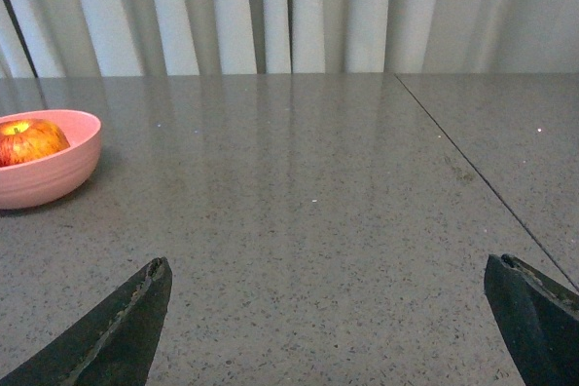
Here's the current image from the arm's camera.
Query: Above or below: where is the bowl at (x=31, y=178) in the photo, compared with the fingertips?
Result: above
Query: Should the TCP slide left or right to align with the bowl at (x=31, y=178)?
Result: left
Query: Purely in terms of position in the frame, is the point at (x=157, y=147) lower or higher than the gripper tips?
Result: higher
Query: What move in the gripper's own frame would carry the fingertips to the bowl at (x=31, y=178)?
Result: 20.6 cm left / 8.1 cm down / 18.3 cm forward
